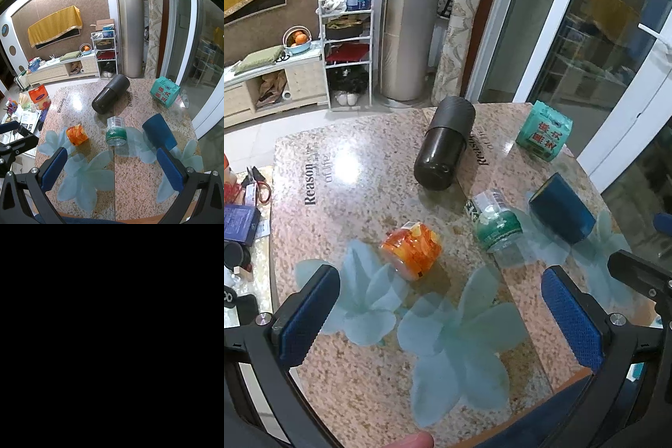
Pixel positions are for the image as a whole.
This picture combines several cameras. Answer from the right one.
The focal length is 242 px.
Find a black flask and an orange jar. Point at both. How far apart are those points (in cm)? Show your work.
Black flask: pixel (446, 146), depth: about 37.2 cm
Orange jar: pixel (412, 248), depth: about 27.8 cm
Difference in the image plane: about 14.6 cm
Depth difference = 37.2 - 27.8 = 9.4 cm
Straight-line distance = sqrt(difference in the image plane^2 + depth difference^2) = sqrt(14.6^2 + 9.4^2) = 17.4 cm
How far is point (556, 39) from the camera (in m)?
0.826
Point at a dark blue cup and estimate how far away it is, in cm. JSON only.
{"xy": [562, 214], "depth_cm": 36.6}
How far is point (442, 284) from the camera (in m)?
0.324
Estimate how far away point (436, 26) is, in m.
1.398
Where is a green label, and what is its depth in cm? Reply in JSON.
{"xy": [494, 225], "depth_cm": 32.0}
